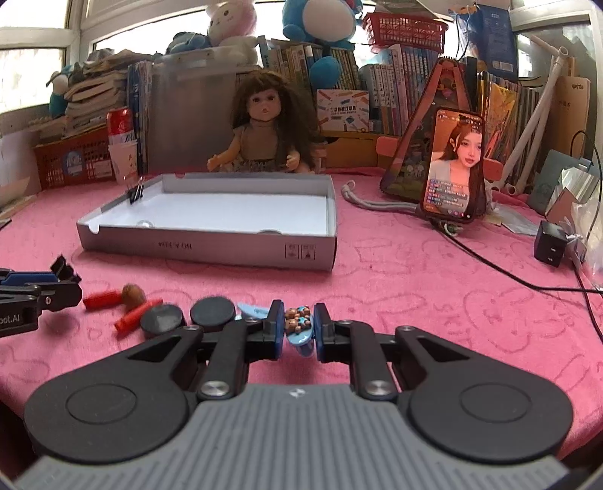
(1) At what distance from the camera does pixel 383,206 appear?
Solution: Close to 40 cm.
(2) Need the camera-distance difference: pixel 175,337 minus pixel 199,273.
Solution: Just about -17 cm.
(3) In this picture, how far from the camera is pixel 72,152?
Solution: Around 59 cm.
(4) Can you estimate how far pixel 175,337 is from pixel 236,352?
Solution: About 2 cm apart.
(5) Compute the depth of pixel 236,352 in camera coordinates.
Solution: Approximately 7 cm.
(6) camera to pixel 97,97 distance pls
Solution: Depth: 52 cm.
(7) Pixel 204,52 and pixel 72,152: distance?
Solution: Around 47 cm.
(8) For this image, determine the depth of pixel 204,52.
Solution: Depth: 54 cm.
